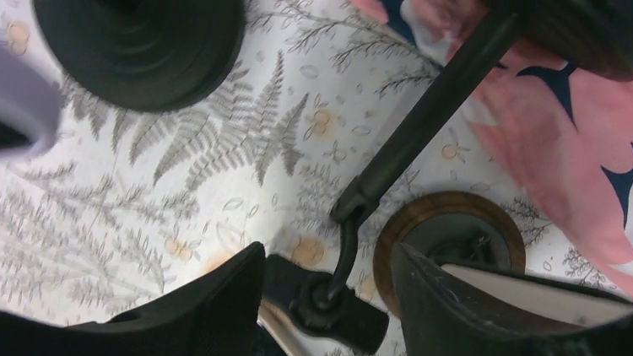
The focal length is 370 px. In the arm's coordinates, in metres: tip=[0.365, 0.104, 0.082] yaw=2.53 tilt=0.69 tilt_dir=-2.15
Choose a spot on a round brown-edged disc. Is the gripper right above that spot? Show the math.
Round brown-edged disc: pixel (438, 204)
Where the gripper would land: (332, 217)
Gap right in the image ≈ 0.063 m
Gap up in the image ≈ 0.006 m
Image right, in the arm's axes = (cos(yaw), sin(yaw)) = (cos(2.53), sin(2.53)) = (-0.819, 0.574)
Image up, in the arm's axes = (-sin(yaw), cos(yaw)) = (-0.574, -0.819)
Move = gap right × image right + gap up × image up = 0.063 × (-0.819, 0.574) + 0.006 × (-0.574, -0.819) = (-0.055, 0.031) m
Goal = tip + move = (0.365, 0.104) + (-0.055, 0.031) = (0.310, 0.135) m
Length of the move = √((-0.055)² + 0.031²) = 0.063 m
Lined up (within 0.02 m)? 0.063 ≥ 0.02, so no
